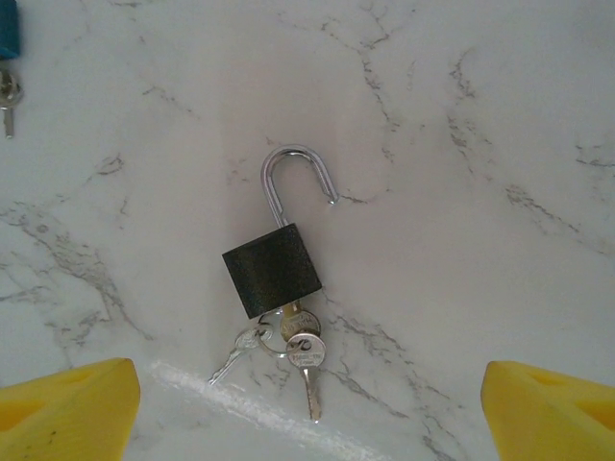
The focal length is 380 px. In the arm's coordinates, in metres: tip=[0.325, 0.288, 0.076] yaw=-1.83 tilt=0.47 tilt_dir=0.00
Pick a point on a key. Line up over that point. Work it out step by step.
Key: pixel (306, 360)
Going straight down, the gripper lands at: (330, 325)
Error right in the picture ≈ -0.009 m
Error up in the picture ≈ -0.013 m
Picture right, in the arm's axes = (cos(yaw), sin(yaw)) = (cos(-1.83), sin(-1.83)) = (-0.256, -0.967)
Picture up, in the arm's axes = (-sin(yaw), cos(yaw)) = (0.967, -0.256)
Move = error right × picture right + error up × picture up = -0.009 × (-0.256, -0.967) + (-0.013) × (0.967, -0.256) = (-0.010, 0.012) m
Goal = tip + move = (0.325, 0.288) + (-0.010, 0.012) = (0.315, 0.300) m
Length of the move = √((-0.010)² + 0.012²) = 0.016 m
Already lined up (within 0.02 m)? 0.016 < 0.02, so yes
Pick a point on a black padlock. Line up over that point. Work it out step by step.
Black padlock: pixel (273, 269)
Going straight down, the gripper lands at: (330, 325)
Error right in the picture ≈ -0.021 m
Error up in the picture ≈ 0.024 m
Picture right, in the arm's axes = (cos(yaw), sin(yaw)) = (cos(-1.83), sin(-1.83)) = (-0.256, -0.967)
Picture up, in the arm's axes = (-sin(yaw), cos(yaw)) = (0.967, -0.256)
Move = error right × picture right + error up × picture up = -0.021 × (-0.256, -0.967) + 0.024 × (0.967, -0.256) = (0.029, 0.014) m
Goal = tip + move = (0.325, 0.288) + (0.029, 0.014) = (0.354, 0.302) m
Length of the move = √(0.029² + 0.014²) = 0.032 m
Already lined up (within 0.02 m)? 0.032 ≥ 0.02, so no
